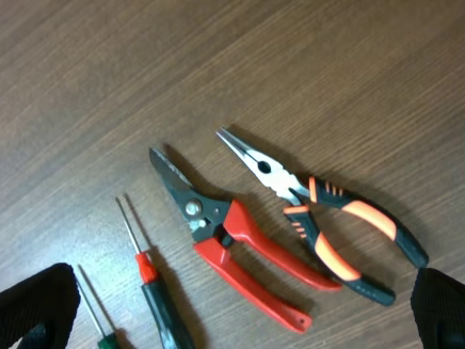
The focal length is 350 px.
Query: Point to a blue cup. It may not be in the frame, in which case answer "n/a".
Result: n/a
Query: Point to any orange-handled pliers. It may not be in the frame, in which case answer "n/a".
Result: (368, 215)
